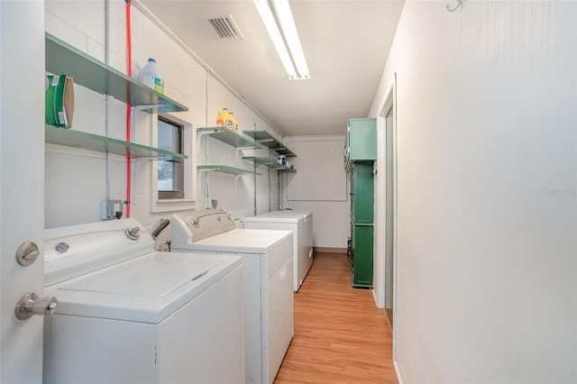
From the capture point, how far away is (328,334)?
2.40 metres

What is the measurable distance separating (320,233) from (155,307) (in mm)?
4983

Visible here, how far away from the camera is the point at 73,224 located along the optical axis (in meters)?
1.32

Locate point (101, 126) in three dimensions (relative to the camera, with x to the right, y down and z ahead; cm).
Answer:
(-103, -36, 146)

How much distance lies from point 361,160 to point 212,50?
197cm

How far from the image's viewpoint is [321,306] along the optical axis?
2.96 metres

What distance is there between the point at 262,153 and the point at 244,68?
75.5 inches

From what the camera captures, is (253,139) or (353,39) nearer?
(353,39)

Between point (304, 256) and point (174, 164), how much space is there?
233 centimetres

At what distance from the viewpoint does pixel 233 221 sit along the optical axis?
95.3 inches

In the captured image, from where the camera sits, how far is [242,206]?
347cm

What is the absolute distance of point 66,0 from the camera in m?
1.27

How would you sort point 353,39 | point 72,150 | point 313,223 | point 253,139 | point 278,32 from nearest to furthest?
point 72,150 → point 278,32 → point 353,39 → point 253,139 → point 313,223

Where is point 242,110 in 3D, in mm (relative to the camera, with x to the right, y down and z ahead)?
(-610, -1072, 3492)

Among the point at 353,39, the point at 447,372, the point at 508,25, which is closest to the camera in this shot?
the point at 508,25

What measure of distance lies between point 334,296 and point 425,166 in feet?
7.94

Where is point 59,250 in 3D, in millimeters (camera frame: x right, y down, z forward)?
(-901, 229, 1049)

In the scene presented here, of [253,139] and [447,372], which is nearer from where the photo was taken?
[447,372]

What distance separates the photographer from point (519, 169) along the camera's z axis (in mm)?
612

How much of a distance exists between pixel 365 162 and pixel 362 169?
0.10 meters

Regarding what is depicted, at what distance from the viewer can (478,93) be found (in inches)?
31.1

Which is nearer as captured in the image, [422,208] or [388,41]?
[422,208]

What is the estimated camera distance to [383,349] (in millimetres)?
2191
